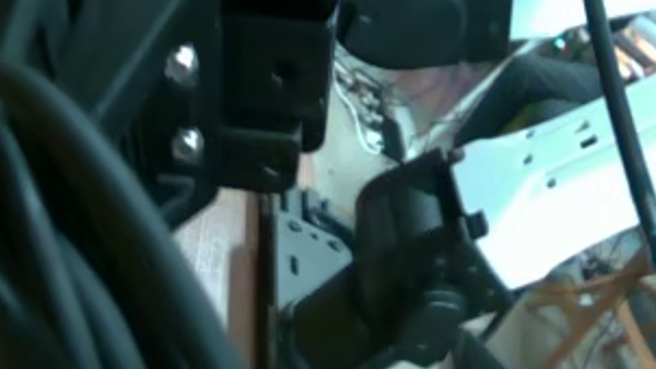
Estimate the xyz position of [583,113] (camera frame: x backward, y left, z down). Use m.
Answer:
(-0.340, -0.123, -0.034)

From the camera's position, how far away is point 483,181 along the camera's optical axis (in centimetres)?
34.5

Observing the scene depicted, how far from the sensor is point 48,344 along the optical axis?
0.249 ft

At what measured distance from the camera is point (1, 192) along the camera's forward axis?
3.12 inches

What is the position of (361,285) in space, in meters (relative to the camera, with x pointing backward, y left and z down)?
(-0.373, -0.017, 0.051)

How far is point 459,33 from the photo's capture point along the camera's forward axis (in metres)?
0.235

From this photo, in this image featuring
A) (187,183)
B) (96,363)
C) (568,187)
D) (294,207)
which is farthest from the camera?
(294,207)

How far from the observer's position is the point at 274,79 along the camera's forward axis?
6.41 inches

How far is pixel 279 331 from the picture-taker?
428mm

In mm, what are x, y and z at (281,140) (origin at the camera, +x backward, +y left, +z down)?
(-170, 11, -11)

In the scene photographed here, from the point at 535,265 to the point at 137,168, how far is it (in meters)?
0.250

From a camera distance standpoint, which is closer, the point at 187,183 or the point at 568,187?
the point at 187,183

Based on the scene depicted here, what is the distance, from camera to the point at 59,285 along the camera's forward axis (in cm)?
7.6

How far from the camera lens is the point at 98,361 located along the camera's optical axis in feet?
0.246

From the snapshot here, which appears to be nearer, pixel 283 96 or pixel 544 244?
pixel 283 96

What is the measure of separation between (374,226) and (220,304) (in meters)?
0.130

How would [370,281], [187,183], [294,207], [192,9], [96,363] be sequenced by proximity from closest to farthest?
[96,363], [192,9], [187,183], [370,281], [294,207]

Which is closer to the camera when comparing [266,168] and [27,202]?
[27,202]

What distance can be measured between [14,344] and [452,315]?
0.958 feet

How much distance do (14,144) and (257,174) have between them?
0.097m

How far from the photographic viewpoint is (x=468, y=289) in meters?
0.351

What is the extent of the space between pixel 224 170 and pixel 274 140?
0.046ft
